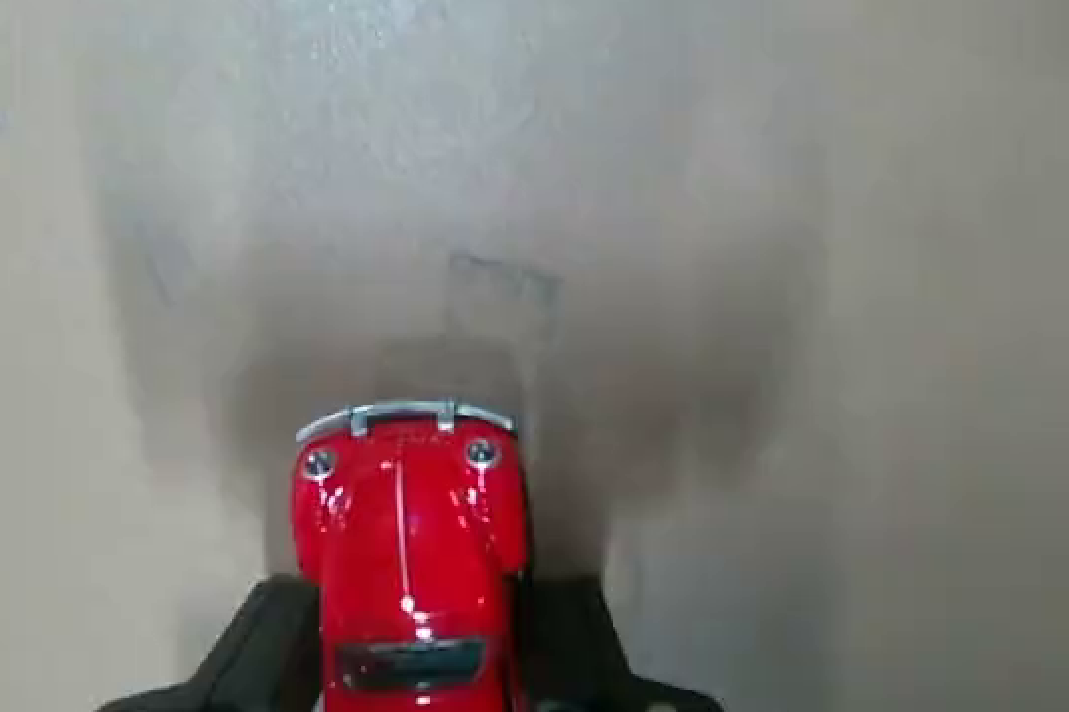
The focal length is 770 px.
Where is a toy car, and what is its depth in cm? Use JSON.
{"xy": [411, 522], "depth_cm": 13.3}
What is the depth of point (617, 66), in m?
0.149
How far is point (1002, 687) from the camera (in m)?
0.177
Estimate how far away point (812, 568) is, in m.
0.171
